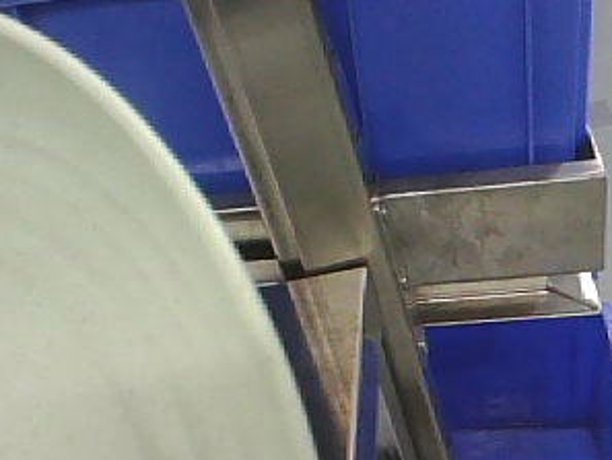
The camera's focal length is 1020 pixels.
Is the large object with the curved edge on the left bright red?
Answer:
No, it is a pale greenish white.
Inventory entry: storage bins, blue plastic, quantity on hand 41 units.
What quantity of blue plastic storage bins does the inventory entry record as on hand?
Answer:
41 units
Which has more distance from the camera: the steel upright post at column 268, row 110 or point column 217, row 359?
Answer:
The steel upright post at column 268, row 110
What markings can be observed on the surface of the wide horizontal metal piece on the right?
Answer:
The metal surface bears faint, blotchy brownish discolouration.
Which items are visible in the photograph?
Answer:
Blue bins, a metal frame and a pale rounded object
